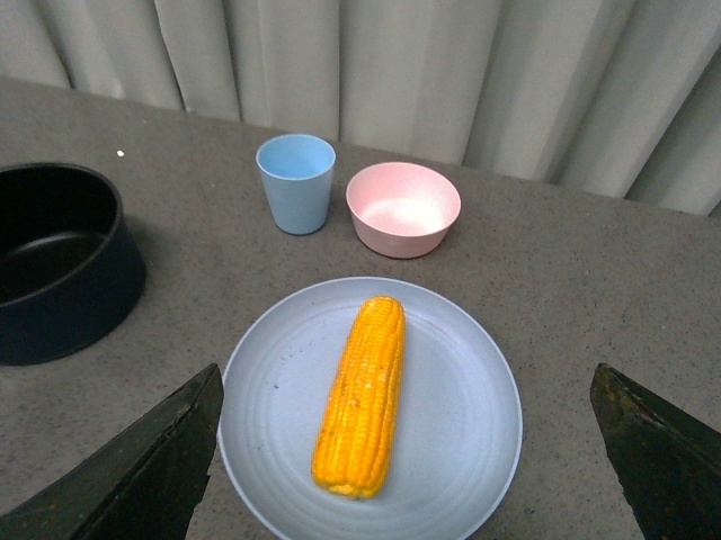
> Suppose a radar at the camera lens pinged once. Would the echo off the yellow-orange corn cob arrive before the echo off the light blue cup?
yes
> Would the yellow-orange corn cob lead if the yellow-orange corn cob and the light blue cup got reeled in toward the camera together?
yes
